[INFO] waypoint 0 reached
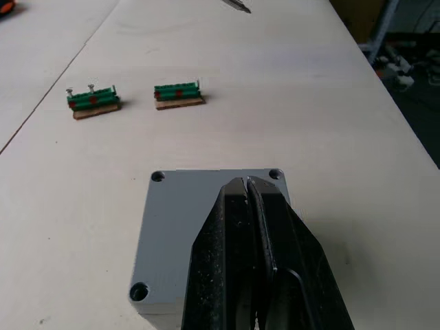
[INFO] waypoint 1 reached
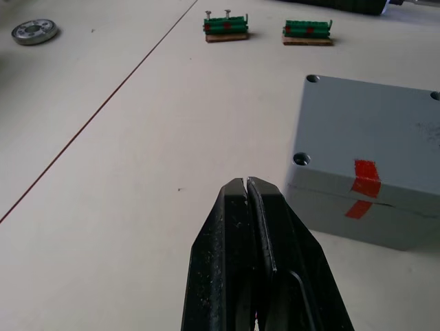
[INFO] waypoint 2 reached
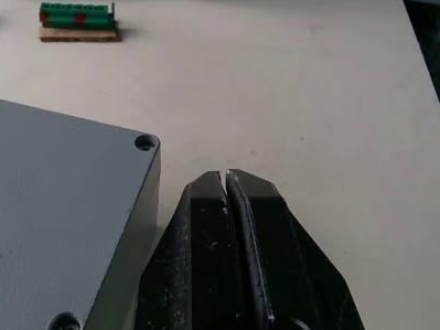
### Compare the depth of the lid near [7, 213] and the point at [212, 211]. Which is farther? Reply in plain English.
The lid near [7, 213], it's more distant.

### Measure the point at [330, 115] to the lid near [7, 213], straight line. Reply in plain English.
The distance is about 179 millimeters.

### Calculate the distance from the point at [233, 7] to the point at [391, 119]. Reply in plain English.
Around 135 millimeters, point to point.

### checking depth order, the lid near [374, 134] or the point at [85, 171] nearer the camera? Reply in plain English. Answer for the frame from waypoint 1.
The lid near [374, 134] is closer to the camera.

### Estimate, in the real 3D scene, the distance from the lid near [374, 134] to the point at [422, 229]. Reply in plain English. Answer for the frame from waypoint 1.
Close to 52 millimeters.

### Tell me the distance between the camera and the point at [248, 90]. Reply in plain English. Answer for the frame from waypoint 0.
It's roughly 299 millimeters from the lens.

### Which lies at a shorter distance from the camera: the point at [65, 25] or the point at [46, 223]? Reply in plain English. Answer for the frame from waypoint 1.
Going with the point at [46, 223].

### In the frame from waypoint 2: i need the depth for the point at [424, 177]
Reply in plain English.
223 millimeters or so.

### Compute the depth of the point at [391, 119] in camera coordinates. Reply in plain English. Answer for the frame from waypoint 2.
248 millimeters or so.

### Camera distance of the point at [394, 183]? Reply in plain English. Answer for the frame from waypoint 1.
114 millimeters.

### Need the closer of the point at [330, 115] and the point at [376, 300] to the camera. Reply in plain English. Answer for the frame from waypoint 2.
The closer one is the point at [376, 300].

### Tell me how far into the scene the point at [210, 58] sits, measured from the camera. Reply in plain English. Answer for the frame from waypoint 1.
It's roughly 271 millimeters from the lens.

